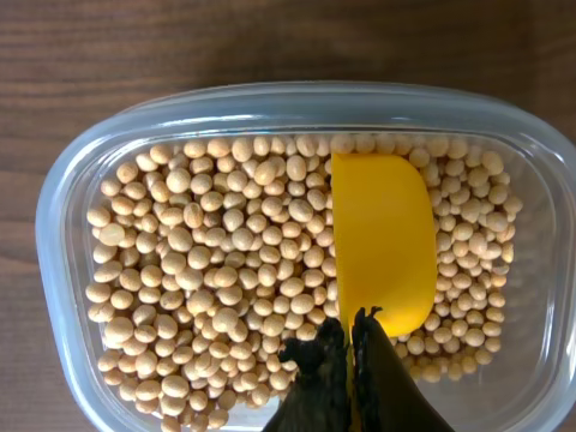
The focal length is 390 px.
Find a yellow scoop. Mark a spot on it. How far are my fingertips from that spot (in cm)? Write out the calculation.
Where the fingertips would meet: at (338, 357), depth ≈ 9.5 cm
Yellow scoop: at (382, 209), depth ≈ 11.0 cm
Forward = object depth - fingertip depth = 11.0 - 9.5 = 1.5 cm
Right of the fingertips ≈ 1.2 cm
Down from the fingertips ≈ -3.6 cm
Straight-line distance = sqrt(forward^2 + right^2 + down^2) = sqrt(1.5^2 + 1.2^2 + (-3.6)^2) = 4.1 cm
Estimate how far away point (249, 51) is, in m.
0.16
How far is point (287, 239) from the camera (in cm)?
12.3
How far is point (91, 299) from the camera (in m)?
0.12
